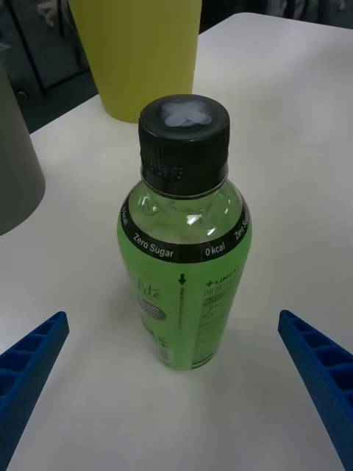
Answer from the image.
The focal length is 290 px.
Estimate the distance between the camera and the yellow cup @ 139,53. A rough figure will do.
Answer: Around 38 cm
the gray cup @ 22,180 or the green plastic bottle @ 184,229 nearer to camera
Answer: The green plastic bottle
